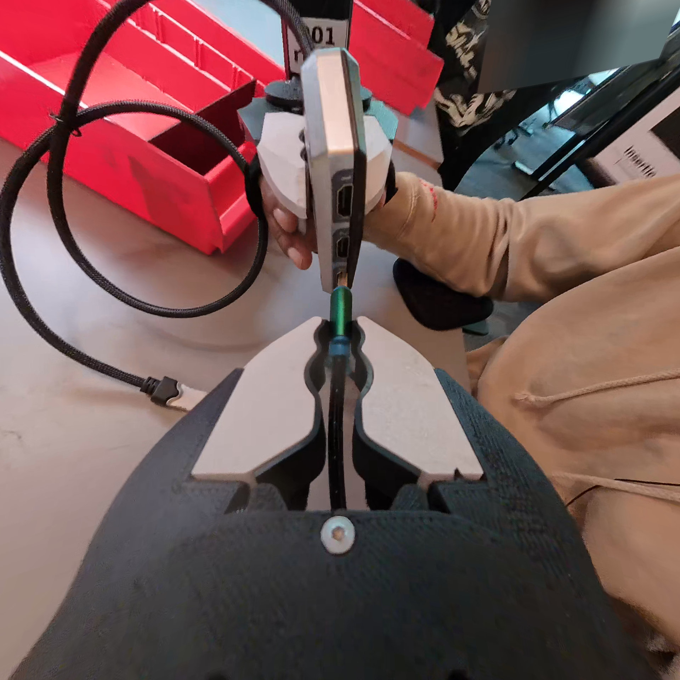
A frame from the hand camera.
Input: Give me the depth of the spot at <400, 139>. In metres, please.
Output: Roughly 0.550 m.
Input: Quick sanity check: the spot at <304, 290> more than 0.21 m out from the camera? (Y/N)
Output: Y
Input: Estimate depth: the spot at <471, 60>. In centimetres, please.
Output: Looks like 79.3 cm.
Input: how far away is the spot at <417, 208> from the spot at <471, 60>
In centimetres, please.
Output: roughly 84.3 cm
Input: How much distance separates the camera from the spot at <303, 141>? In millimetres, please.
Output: 158 mm from the camera.
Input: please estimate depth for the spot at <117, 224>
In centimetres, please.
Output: Somewhere near 27.8 cm.
